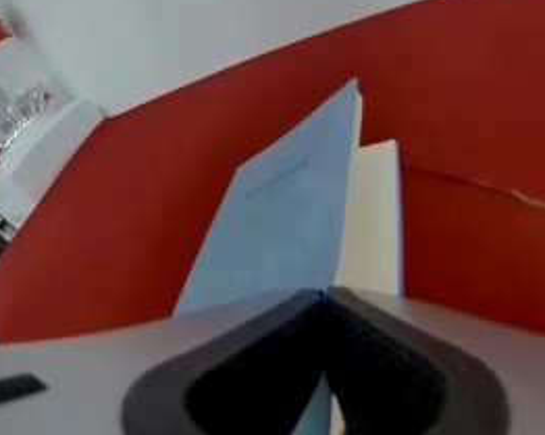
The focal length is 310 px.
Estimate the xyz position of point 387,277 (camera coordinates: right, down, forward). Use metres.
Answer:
(0.063, 0.035, 0.172)

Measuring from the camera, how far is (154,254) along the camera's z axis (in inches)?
11.46

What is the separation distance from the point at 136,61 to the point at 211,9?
0.22 m

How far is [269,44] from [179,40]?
0.18 metres

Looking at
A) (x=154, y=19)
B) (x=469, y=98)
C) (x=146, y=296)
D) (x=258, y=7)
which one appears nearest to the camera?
(x=469, y=98)

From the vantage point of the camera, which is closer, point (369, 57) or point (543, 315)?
point (543, 315)

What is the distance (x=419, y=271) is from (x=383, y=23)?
380 mm

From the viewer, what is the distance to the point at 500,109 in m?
0.19

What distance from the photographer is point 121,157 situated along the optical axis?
508 mm

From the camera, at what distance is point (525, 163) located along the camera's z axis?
0.16 metres

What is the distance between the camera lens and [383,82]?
28.4 cm

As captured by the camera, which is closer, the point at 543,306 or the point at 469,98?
the point at 543,306

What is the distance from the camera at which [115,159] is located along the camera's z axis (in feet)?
1.69

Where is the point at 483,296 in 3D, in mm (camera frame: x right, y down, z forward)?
(102, 44, 138)

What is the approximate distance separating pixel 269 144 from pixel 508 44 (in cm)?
26.6

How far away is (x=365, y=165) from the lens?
229 millimetres

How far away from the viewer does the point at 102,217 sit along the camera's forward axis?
0.39 meters

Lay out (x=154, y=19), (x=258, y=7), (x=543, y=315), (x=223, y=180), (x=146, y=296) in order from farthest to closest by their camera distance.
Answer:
(x=154, y=19) → (x=258, y=7) → (x=223, y=180) → (x=146, y=296) → (x=543, y=315)

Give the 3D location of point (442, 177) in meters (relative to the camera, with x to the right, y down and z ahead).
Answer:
(0.112, -0.022, 0.189)

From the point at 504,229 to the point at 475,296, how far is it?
42mm

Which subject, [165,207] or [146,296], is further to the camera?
[165,207]

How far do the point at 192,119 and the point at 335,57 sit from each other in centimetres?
23.5

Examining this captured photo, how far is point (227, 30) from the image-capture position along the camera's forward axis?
1.631 feet
